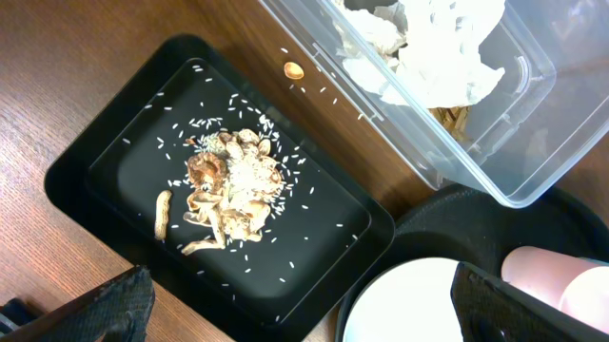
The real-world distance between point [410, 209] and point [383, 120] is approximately 9.9 cm.
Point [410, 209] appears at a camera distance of 32.9 cm.
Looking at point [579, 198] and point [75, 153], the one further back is point [579, 198].
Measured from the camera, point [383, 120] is 32.0 cm away.
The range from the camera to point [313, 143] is 30.2 cm.
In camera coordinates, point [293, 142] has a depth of 31.3 cm.
